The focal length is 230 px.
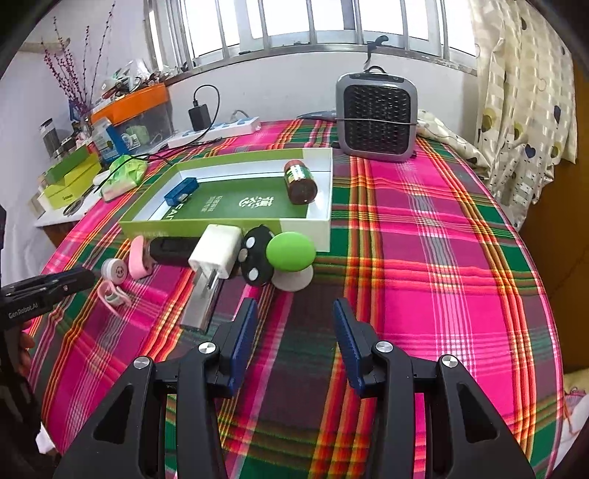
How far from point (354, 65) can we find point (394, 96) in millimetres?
415

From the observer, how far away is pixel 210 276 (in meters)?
0.16

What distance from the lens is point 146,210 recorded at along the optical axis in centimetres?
25.6

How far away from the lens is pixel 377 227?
204 millimetres

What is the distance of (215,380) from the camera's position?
6.6 centimetres

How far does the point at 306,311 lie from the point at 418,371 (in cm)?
9.6

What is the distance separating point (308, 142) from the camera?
1.272ft

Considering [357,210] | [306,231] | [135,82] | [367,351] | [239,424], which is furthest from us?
[135,82]

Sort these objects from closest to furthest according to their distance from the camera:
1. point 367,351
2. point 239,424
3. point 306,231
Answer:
point 367,351 < point 239,424 < point 306,231

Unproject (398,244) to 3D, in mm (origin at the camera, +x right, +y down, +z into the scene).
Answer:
(94, -3, 186)

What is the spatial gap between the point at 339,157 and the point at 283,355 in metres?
0.29

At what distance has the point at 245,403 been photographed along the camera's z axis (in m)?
0.11

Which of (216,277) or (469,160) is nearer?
(216,277)

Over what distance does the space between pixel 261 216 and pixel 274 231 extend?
0.197 ft

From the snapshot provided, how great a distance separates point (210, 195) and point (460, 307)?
0.980ft

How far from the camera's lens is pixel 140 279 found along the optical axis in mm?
191

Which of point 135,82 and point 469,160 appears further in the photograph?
point 135,82

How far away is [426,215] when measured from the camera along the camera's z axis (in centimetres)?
21.0

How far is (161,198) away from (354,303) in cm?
28.9

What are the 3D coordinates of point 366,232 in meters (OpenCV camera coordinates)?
(0.068, -0.013, 0.200)

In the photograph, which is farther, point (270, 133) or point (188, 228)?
point (270, 133)

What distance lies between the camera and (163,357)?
0.437ft

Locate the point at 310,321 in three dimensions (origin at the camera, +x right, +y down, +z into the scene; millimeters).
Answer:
(12, 50, 148)
